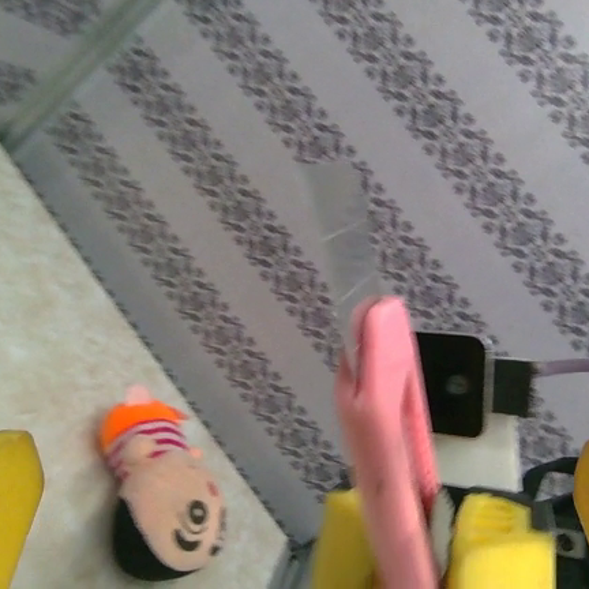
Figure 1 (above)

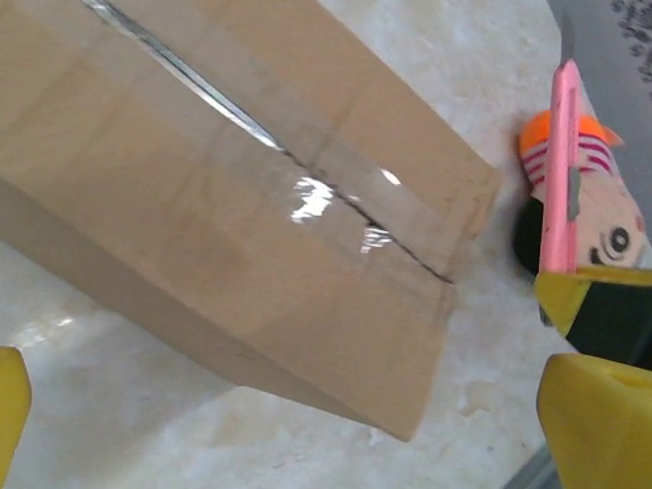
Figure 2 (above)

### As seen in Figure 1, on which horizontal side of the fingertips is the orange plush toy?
left

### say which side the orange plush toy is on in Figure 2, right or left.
right

